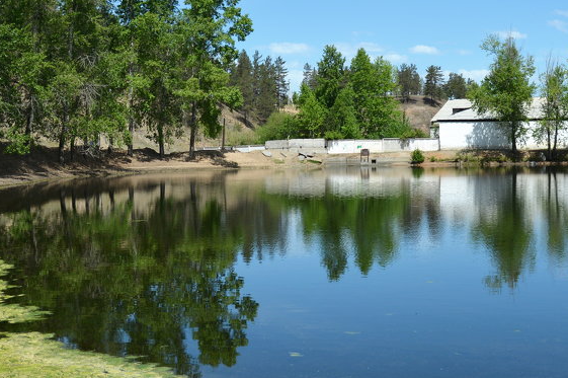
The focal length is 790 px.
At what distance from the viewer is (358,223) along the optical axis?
110 ft

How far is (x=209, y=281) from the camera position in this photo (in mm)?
20951

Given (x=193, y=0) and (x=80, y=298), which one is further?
(x=193, y=0)

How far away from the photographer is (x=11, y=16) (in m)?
57.0

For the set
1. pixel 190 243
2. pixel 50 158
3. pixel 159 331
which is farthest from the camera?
pixel 50 158

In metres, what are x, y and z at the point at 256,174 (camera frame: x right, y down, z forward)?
(-2.43, -1.36, 76.06)

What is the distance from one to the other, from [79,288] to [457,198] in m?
28.8

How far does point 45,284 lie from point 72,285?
0.69 meters

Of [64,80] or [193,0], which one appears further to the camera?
[193,0]

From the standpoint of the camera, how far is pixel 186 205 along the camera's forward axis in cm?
4296

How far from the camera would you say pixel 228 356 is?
13.8 meters

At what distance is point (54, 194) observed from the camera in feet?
165

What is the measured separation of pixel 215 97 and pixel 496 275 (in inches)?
2424

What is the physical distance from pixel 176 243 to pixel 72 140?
141ft

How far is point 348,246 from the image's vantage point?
2681 centimetres

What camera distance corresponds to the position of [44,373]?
12955mm

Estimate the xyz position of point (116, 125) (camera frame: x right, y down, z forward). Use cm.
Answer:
(-1347, -528, 6782)

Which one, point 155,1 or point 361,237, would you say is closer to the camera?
point 361,237

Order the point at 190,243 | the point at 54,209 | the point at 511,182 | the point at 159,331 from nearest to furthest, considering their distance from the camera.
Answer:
the point at 159,331 → the point at 190,243 → the point at 54,209 → the point at 511,182

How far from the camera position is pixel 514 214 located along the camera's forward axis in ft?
115

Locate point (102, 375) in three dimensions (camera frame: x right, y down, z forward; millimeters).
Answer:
(-2721, 2852, 12740)

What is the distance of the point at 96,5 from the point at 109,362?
57474 mm

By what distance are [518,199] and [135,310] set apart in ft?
99.7
